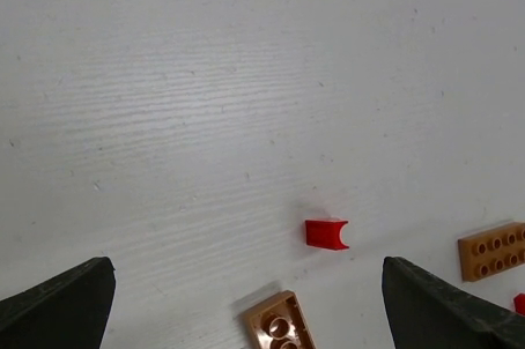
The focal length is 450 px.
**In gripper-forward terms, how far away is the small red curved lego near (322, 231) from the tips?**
approximately 0.08 m

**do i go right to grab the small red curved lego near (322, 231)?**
yes

